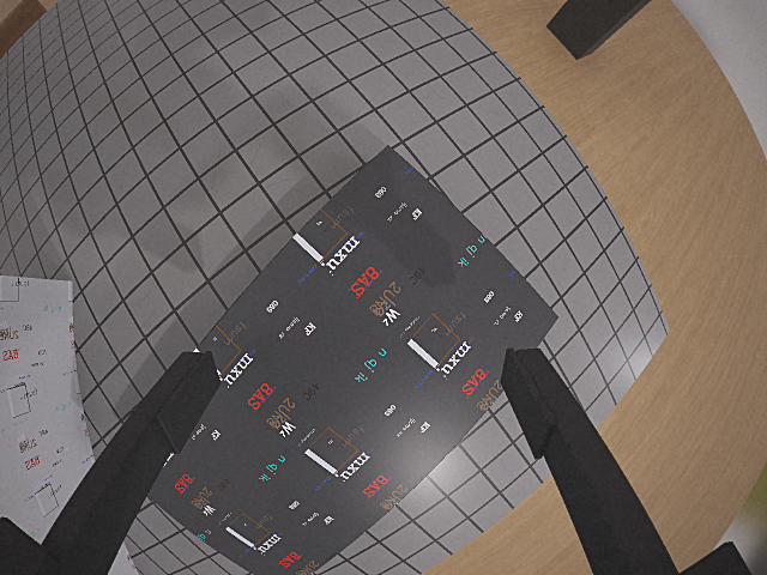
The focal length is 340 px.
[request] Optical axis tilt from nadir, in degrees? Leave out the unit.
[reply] 8
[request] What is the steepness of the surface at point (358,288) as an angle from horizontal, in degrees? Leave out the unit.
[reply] 0
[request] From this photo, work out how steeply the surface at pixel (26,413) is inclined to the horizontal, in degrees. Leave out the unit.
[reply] 90
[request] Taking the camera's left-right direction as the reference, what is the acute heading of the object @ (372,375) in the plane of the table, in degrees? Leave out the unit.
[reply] 47
